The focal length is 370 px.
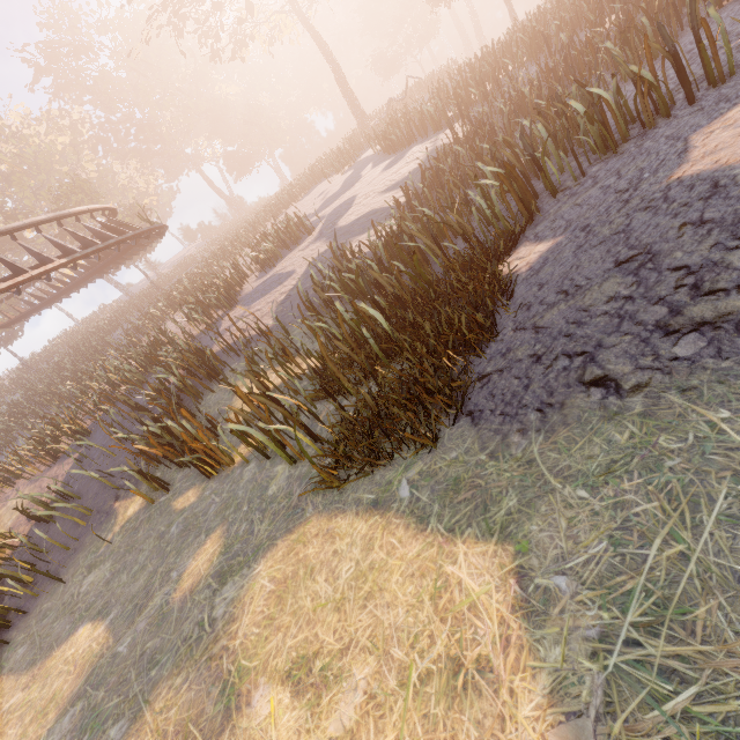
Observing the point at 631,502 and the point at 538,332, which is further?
the point at 538,332

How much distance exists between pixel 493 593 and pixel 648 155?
6028mm

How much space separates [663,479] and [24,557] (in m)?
12.7

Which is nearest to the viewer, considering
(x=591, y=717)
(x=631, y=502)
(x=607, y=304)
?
(x=591, y=717)

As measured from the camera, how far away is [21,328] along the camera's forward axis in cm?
4278

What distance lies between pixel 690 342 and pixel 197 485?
7469mm

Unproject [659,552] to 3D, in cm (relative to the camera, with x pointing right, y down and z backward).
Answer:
(135, 85, -173)

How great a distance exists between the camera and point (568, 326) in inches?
135

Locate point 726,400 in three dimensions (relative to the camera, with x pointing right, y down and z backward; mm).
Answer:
(1962, 169, -2035)

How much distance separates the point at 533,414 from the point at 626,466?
0.82 meters

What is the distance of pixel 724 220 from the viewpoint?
3.12m

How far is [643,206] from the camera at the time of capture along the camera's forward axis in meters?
4.15

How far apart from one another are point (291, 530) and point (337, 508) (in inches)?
25.1

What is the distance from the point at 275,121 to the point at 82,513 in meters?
61.3

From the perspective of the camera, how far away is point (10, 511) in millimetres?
12531

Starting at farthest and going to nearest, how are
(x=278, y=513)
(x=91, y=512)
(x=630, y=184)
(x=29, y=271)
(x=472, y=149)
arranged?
(x=29, y=271) > (x=472, y=149) > (x=91, y=512) > (x=630, y=184) > (x=278, y=513)

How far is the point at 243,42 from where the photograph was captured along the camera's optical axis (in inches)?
1093

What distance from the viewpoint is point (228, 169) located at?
189 feet

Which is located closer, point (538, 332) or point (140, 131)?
point (538, 332)

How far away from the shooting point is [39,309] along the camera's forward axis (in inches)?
995

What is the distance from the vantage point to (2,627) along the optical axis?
23.2 ft

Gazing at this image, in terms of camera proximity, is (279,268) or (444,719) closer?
(444,719)

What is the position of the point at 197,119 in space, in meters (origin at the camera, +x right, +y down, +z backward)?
(-24.48, -35.46, -52.41)
